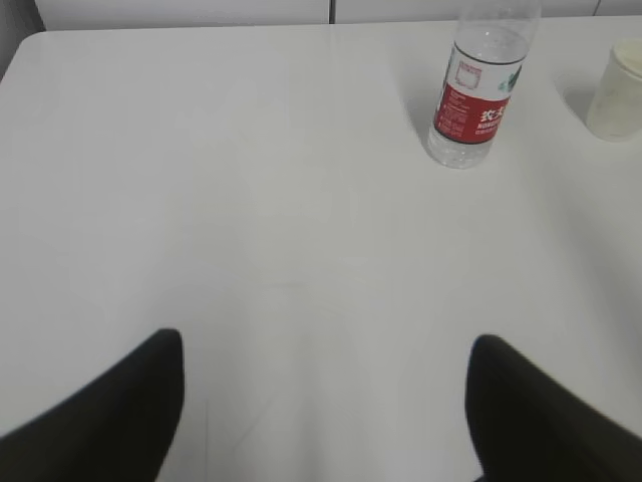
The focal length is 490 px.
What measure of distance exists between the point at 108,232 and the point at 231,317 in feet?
0.460

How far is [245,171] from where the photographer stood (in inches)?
19.02

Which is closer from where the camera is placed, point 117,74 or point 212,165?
point 212,165

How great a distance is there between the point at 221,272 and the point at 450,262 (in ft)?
0.629

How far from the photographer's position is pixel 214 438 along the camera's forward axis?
1.051 ft

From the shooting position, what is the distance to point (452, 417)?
13.12 inches

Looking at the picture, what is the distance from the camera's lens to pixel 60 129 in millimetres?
515

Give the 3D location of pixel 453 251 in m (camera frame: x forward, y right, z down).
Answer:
(0.425, 0.114, 0.024)

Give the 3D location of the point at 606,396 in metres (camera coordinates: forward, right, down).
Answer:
(0.346, 0.198, 0.120)

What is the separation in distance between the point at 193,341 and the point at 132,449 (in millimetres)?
281

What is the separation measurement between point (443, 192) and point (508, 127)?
133 mm

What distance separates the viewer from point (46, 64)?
0.592 meters

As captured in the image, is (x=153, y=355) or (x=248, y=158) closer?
(x=153, y=355)

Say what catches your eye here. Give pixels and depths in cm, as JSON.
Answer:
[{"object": "cup", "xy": [616, 91], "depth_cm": 49.3}, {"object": "bottle", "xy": [477, 95], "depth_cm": 42.2}]

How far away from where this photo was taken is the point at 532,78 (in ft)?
1.974

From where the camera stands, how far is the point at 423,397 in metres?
0.341

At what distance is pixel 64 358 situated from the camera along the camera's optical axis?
352 millimetres

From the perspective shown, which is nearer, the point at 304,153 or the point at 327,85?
the point at 304,153
